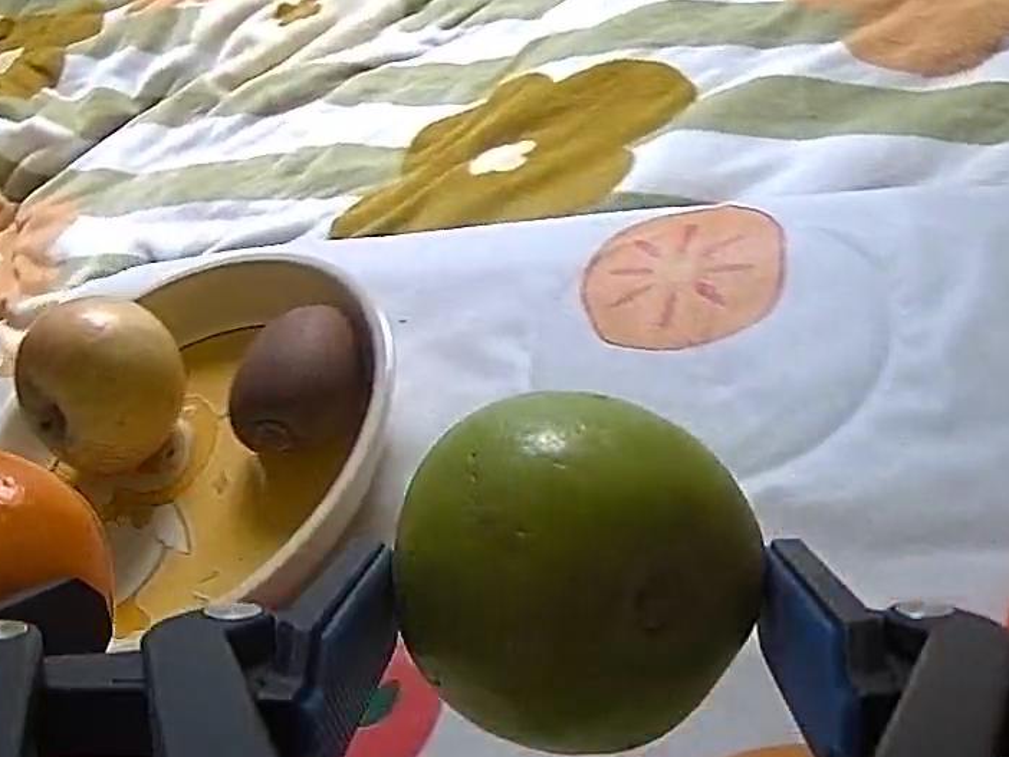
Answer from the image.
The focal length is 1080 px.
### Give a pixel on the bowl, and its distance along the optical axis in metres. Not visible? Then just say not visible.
(371, 431), 0.35 metres

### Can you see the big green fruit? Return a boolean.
true

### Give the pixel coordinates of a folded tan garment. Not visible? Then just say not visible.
not visible

